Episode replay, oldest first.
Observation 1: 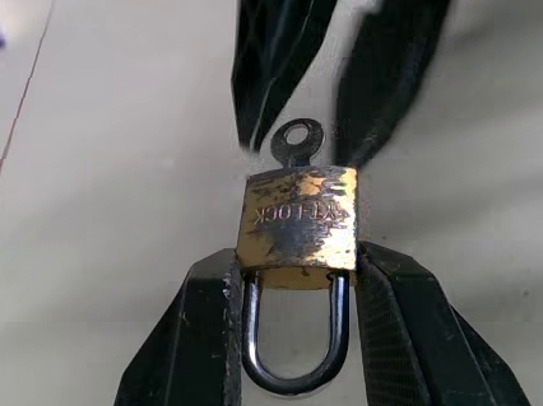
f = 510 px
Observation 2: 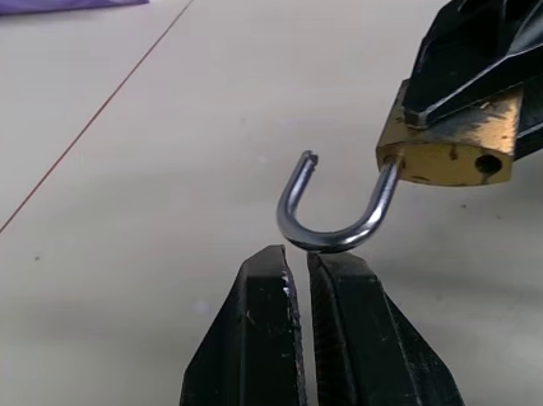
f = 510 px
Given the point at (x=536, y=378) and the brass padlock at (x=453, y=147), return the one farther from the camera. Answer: The point at (x=536, y=378).
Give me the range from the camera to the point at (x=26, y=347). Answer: 6.8 inches.
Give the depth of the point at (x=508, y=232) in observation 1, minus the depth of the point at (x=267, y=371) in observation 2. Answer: 4.1 inches.
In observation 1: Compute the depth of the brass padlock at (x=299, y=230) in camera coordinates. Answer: 3.7 inches.
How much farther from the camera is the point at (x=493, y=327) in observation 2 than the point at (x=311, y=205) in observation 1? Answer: 3.3 inches.
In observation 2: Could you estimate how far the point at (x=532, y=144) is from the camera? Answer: 4.0 inches.
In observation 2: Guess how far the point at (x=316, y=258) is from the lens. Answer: 3.6 inches.
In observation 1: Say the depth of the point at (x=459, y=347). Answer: 2.6 inches.
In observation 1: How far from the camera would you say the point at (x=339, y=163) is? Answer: 4.7 inches.
